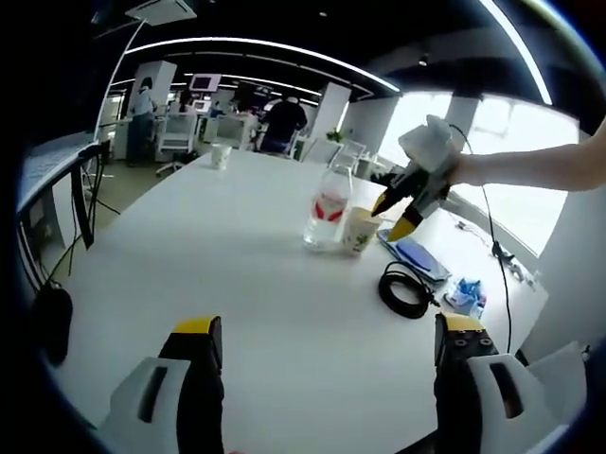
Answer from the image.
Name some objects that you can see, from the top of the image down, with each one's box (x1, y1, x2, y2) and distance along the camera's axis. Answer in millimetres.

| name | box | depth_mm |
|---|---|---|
| computer monitor | [189, 74, 221, 93] | 2057 |
| computer monitor | [193, 100, 211, 114] | 2328 |
| white office chair | [156, 114, 197, 176] | 1863 |
| white office chair | [213, 116, 246, 148] | 1996 |
| green potted plant | [326, 129, 344, 143] | 3438 |
| white office chair | [301, 138, 344, 165] | 2128 |
| white office chair | [329, 139, 366, 173] | 3264 |
| white paper cup | [211, 144, 231, 170] | 559 |
| clear plastic bottle | [303, 166, 352, 252] | 317 |
| white paper cup | [342, 207, 383, 256] | 354 |
| blue pouch | [377, 229, 452, 283] | 464 |
| coiled black cable | [378, 261, 438, 319] | 321 |
| blue plastic package | [444, 278, 486, 320] | 310 |

